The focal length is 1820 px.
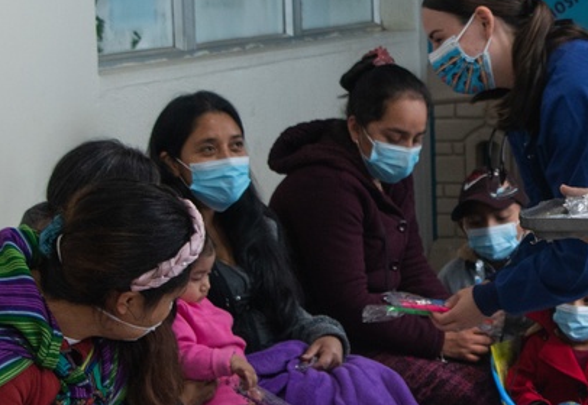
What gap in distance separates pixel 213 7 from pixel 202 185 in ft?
4.52

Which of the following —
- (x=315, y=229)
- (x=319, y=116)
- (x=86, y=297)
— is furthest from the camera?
(x=319, y=116)

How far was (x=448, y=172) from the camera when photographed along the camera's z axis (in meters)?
6.53

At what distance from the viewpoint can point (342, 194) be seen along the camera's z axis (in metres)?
4.46

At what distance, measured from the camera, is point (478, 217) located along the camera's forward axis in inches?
184

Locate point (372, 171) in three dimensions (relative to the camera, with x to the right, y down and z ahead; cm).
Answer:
(20, -8, 455)

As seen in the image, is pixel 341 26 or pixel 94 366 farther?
pixel 341 26

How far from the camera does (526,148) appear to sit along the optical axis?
11.5 feet

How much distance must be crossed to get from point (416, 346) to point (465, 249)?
15.5 inches

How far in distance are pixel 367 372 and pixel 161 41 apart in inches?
54.9

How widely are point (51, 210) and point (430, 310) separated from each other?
77cm

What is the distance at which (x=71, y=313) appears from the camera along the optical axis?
305 cm

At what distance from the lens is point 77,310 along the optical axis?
3.04 meters

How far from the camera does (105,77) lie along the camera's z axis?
445 centimetres

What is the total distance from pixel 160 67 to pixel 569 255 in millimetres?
1748

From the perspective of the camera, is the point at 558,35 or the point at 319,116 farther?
the point at 319,116

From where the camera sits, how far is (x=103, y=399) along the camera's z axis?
3.15 meters

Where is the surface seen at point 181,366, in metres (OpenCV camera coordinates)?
(-0.21, 0.31, 3.45)

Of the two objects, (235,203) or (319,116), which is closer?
(235,203)

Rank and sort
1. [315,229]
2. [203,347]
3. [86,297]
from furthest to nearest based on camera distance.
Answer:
[315,229], [203,347], [86,297]

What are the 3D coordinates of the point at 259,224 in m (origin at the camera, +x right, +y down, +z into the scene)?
(-0.08, 0.05, 4.17)

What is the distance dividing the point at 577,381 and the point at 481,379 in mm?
244

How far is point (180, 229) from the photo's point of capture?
118 inches
